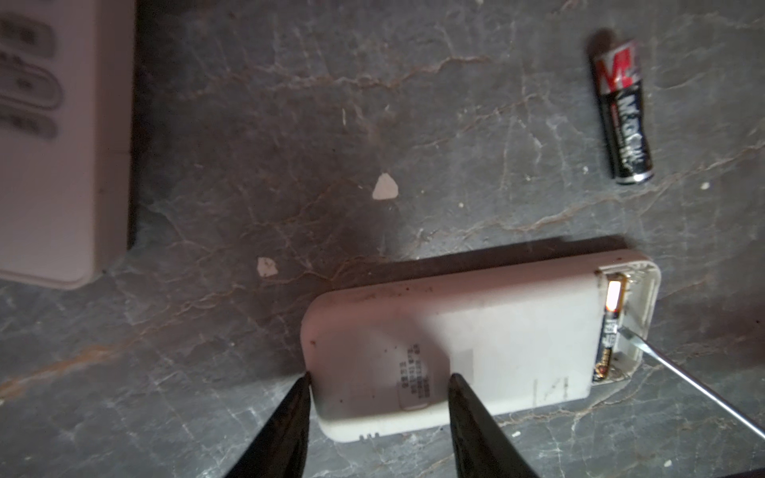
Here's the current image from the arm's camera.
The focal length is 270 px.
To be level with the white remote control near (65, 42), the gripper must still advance 0.009 metres.
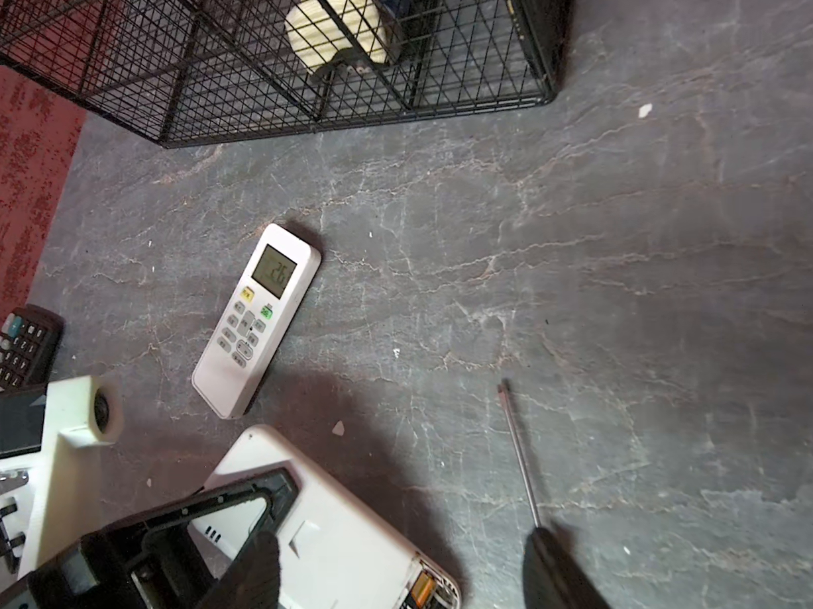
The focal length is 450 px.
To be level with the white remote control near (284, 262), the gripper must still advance 0.234 metres.
